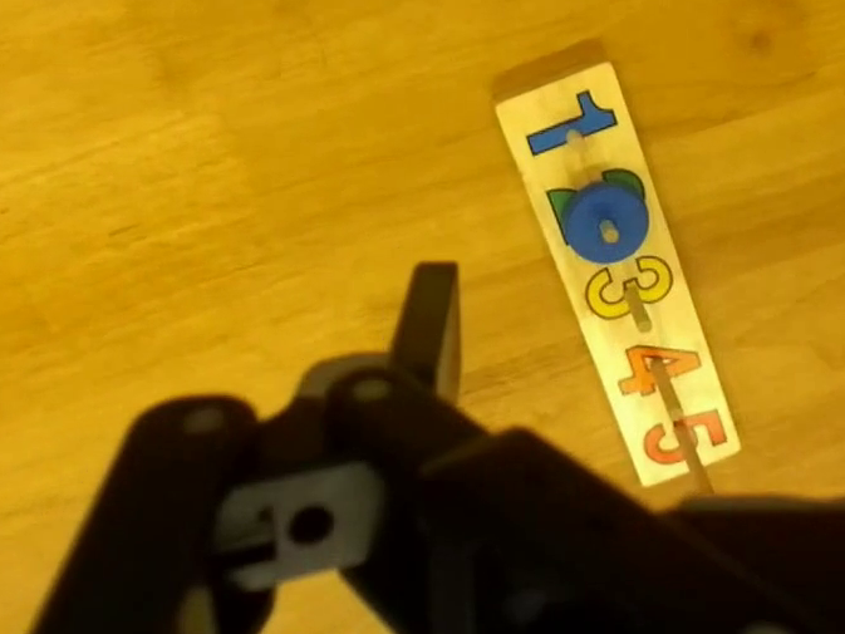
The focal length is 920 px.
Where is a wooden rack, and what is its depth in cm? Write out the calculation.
Location: (618, 268)
Opposite edges: (564, 284), (674, 246)
Span in the image = √((674 − 564)² + (284 − 246)²) = 116 px
True span ≈ 5.4 cm
Depth = focal length × true span / span in the image = 920 × 5.4 / 116 = 42.8 cm
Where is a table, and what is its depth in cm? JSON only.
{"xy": [45, 191], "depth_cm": 39.3}
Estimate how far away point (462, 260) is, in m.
0.425
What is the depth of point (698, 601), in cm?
7.2
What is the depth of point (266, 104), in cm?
39.1
